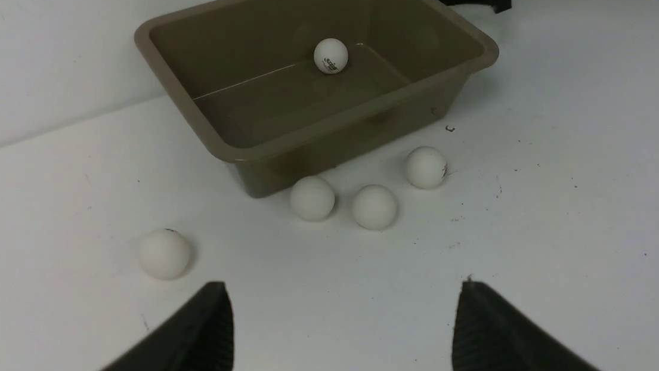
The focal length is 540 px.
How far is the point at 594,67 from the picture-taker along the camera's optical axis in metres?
0.704

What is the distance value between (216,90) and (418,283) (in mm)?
314

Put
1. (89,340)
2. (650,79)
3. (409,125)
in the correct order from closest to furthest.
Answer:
(89,340)
(409,125)
(650,79)

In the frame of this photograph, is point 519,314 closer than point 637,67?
Yes

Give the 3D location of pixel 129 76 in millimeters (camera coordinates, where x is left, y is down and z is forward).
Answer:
(209, -114, 567)

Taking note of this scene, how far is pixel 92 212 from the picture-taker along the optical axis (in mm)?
494

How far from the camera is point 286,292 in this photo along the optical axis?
44.3cm

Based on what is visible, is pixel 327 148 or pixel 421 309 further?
pixel 327 148

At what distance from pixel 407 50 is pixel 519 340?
0.574m

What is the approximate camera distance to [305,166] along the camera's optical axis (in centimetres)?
49.5

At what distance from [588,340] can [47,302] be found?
0.428 meters

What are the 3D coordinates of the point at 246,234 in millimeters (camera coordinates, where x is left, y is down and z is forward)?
(74, 44, 483)

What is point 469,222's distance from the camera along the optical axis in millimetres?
512

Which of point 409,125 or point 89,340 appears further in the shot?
point 409,125

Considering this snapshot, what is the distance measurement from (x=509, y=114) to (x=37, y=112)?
507mm

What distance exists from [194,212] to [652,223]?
1.424 feet

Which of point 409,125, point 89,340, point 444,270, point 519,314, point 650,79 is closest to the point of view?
point 519,314

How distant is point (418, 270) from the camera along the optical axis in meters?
0.468

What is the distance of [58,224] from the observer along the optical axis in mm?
482

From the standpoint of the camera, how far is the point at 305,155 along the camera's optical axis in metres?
0.474

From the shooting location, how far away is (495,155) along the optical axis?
1.895 feet

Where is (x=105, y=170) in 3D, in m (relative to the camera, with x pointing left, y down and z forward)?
(0.219, -0.015, 0.531)

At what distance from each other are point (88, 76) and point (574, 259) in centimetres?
49.6
